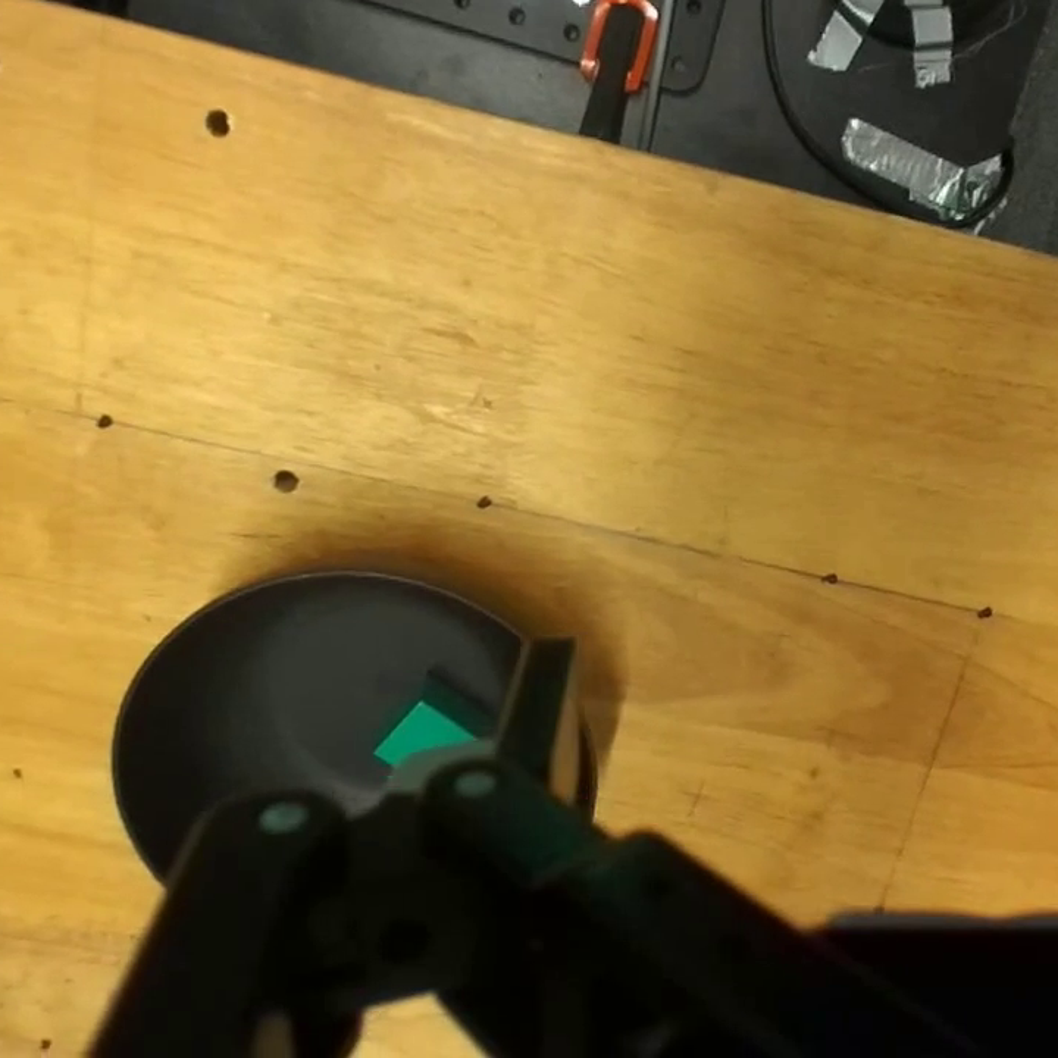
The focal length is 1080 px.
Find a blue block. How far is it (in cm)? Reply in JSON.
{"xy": [425, 732], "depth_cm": 42.4}
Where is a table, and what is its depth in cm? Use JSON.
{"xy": [748, 397], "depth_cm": 41.9}
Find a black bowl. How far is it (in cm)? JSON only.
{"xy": [250, 675], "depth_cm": 43.0}
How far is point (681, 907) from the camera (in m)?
0.09
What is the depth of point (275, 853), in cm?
10.1
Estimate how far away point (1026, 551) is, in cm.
44.2
